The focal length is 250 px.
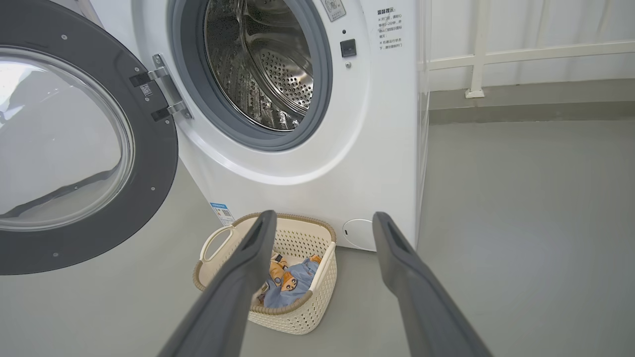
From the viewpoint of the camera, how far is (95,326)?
617 millimetres

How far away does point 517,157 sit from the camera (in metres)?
0.772

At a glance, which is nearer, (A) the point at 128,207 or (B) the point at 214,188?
(A) the point at 128,207

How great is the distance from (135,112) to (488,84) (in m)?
1.280

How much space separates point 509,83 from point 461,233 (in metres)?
0.848

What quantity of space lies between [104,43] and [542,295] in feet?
2.973

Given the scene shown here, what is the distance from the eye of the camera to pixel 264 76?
644mm

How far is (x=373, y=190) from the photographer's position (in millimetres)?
471

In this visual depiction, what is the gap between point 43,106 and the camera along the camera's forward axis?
1.251ft

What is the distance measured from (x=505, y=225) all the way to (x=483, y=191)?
5.29 inches

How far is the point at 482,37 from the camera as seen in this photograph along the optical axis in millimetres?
897

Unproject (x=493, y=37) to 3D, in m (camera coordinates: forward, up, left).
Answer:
(0.929, 0.537, -0.688)

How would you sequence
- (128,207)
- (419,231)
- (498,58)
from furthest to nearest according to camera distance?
(498,58), (419,231), (128,207)

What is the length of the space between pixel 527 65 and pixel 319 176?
107.8cm

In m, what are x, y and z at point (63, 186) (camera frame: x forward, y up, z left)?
(0.420, -0.017, 0.445)

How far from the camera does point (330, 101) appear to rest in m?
0.414

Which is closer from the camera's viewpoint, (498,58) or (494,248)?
(494,248)

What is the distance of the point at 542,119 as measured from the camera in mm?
898

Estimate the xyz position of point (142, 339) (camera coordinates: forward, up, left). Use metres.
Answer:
(0.558, -0.380, 0.403)

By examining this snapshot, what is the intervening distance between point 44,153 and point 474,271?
82.9 centimetres

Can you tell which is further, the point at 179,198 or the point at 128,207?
the point at 179,198

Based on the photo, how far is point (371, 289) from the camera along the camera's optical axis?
53.3 centimetres

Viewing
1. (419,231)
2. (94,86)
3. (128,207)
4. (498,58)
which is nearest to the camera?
(94,86)
